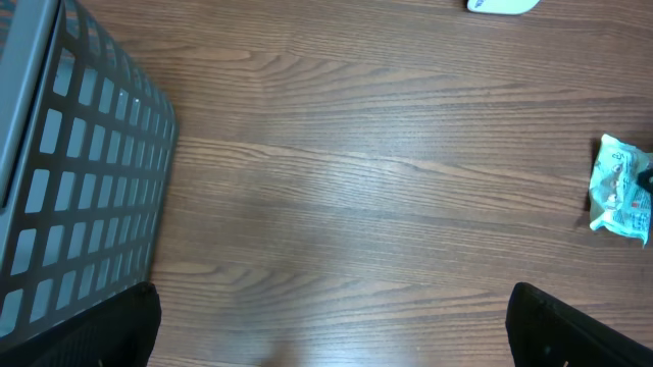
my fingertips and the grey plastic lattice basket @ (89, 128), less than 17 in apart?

Yep

